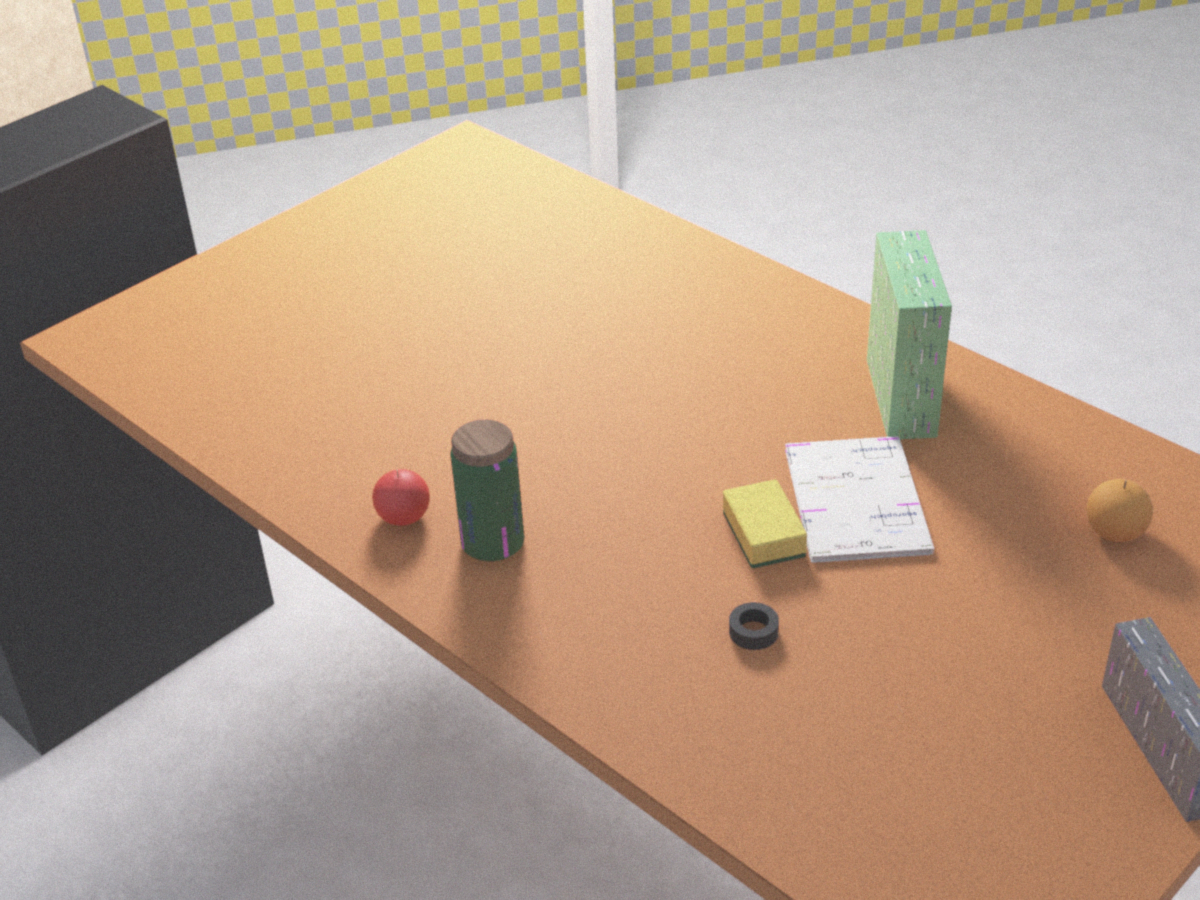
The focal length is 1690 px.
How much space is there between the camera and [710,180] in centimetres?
422.7

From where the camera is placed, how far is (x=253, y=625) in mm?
3053

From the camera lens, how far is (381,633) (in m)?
3.02

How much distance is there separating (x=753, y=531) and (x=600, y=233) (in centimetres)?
70.9

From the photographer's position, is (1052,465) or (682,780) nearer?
(682,780)

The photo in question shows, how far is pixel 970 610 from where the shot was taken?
1.80 meters

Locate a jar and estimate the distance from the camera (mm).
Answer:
[487,490], 1816 mm

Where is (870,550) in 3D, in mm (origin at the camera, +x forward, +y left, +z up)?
(1865, -299, -111)

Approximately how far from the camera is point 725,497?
1910mm

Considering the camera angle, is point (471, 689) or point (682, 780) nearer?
point (682, 780)

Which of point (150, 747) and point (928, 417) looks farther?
point (150, 747)

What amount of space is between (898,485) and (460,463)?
20.28 inches

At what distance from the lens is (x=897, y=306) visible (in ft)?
6.30

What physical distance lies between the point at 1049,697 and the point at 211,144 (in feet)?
10.73

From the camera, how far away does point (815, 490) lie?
76.69 inches

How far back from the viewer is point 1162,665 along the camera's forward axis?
1605 millimetres

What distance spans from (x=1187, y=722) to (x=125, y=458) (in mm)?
1738

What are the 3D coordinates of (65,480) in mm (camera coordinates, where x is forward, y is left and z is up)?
(2614, 829, -47)
